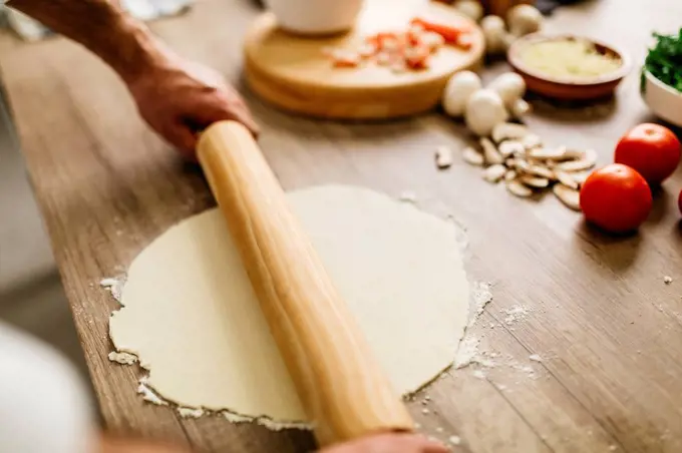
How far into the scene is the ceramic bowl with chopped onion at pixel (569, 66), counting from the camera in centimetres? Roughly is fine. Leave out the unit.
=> 117
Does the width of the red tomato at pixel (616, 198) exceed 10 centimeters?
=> no
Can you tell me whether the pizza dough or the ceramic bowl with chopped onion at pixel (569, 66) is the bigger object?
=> pizza dough
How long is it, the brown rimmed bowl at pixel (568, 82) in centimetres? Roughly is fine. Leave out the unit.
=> 12
